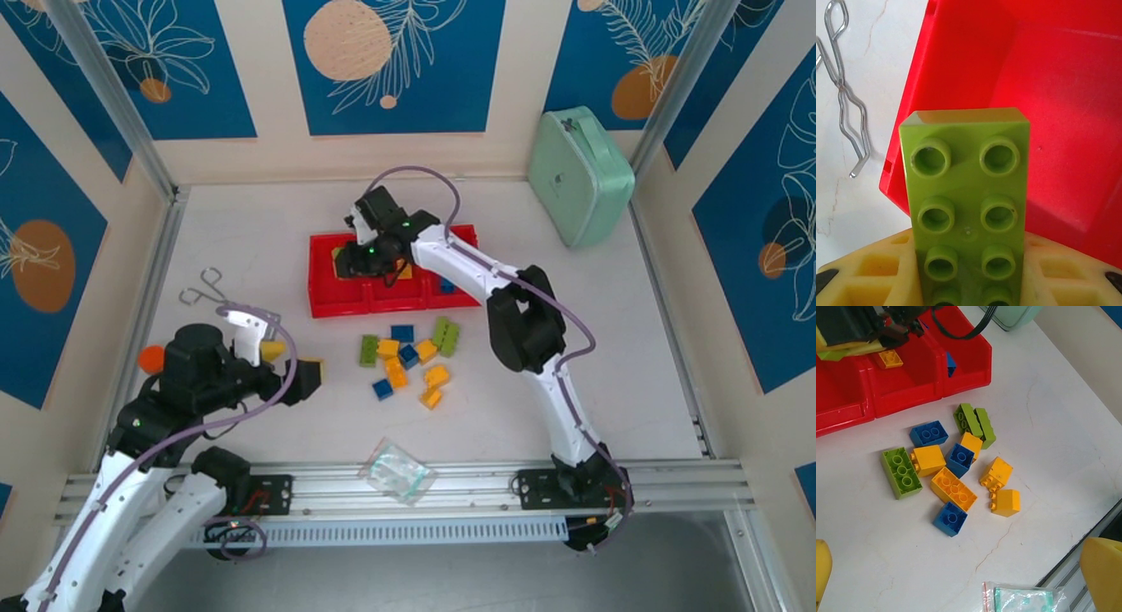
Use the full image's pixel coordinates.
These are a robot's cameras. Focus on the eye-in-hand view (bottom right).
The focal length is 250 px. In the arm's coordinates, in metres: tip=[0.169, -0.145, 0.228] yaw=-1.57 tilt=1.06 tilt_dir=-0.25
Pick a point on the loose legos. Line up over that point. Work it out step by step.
Loose legos: pixel (951, 471)
Going straight down, the gripper lands at: (872, 592)
Gap right in the image ≈ 0.080 m
Gap up in the image ≈ 0.150 m
Image right, in the arm's axes = (cos(yaw), sin(yaw)) = (cos(-1.57), sin(-1.57)) = (0.001, -1.000)
Image up, in the arm's axes = (-sin(yaw), cos(yaw)) = (1.000, 0.001)
Move = gap right × image right + gap up × image up = 0.080 × (0.001, -1.000) + 0.150 × (1.000, 0.001) = (0.150, -0.080) m
New position = tip + move = (0.169, -0.145) + (0.150, -0.080) = (0.319, -0.225) m
Length of the move = √(0.150² + (-0.080)²) = 0.170 m
Lined up already (within 0.02 m)? 0.170 ≥ 0.02, so no
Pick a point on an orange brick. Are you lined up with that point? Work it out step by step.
Orange brick: pixel (889, 358)
Going straight down, the gripper lands at: (872, 592)
Gap right in the image ≈ -0.029 m, after correcting for the viewing angle (in raw pixels, the point is right of the landing spot)
Gap up in the image ≈ 0.336 m
Image right, in the arm's axes = (cos(yaw), sin(yaw)) = (cos(-1.57), sin(-1.57)) = (0.001, -1.000)
Image up, in the arm's axes = (-sin(yaw), cos(yaw)) = (1.000, 0.001)
Move = gap right × image right + gap up × image up = -0.029 × (0.001, -1.000) + 0.336 × (1.000, 0.001) = (0.336, 0.029) m
New position = tip + move = (0.169, -0.145) + (0.336, 0.029) = (0.505, -0.116) m
Length of the move = √(0.336² + 0.029²) = 0.337 m
Lined up (within 0.02 m)? 0.337 ≥ 0.02, so no
